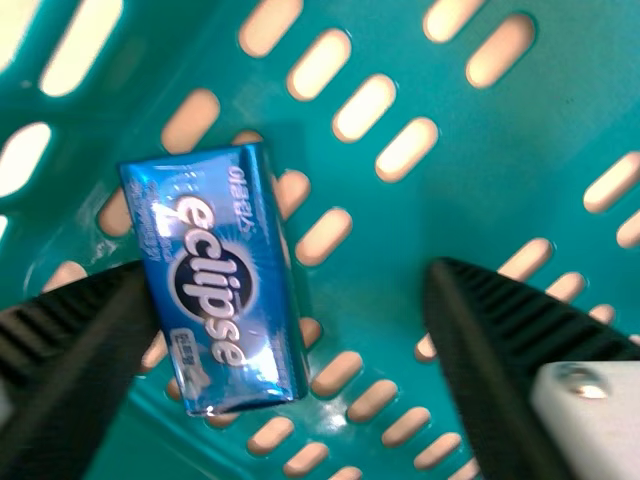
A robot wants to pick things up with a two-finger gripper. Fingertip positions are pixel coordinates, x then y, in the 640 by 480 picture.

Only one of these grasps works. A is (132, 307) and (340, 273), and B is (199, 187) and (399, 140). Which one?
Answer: A

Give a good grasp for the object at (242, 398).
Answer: [[139, 286], [327, 259]]

